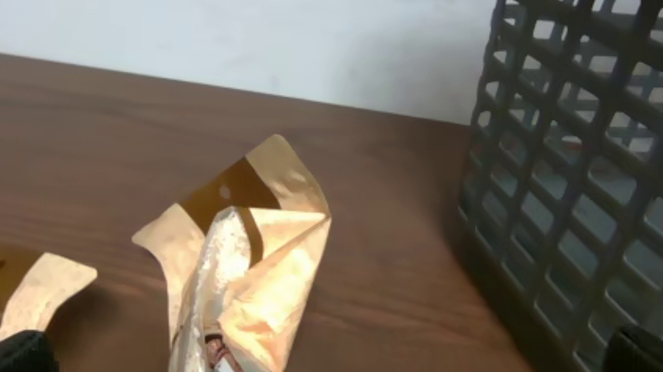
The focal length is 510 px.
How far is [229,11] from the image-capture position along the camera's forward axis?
0.560m

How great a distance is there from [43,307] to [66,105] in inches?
13.11

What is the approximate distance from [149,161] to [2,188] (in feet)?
0.387

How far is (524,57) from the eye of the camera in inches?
11.92

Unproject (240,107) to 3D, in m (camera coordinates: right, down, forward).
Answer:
(-0.105, -0.090, 0.572)

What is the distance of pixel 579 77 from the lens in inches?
10.20

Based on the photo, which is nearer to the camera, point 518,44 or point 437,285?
point 518,44

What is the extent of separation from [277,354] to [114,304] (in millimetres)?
117

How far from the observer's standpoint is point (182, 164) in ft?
1.479

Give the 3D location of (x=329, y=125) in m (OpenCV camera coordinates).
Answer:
(-0.004, -0.067, 0.566)

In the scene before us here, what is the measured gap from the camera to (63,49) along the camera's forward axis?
58.8 centimetres

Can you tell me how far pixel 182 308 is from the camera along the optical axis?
0.289 metres

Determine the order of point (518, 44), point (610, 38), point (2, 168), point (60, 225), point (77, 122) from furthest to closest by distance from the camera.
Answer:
point (77, 122)
point (2, 168)
point (60, 225)
point (518, 44)
point (610, 38)

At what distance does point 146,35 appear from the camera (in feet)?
1.891

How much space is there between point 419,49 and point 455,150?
122mm

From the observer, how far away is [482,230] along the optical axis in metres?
0.383

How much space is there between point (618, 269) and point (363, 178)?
260mm

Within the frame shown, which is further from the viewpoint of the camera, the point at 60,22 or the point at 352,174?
the point at 60,22

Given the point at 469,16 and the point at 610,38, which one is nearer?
the point at 610,38

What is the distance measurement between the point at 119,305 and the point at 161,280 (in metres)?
0.032

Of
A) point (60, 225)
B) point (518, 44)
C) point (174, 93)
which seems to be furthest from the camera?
point (174, 93)

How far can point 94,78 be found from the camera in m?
0.575

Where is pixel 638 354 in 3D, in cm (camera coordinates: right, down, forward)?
(4.9, 2.7, 8.4)
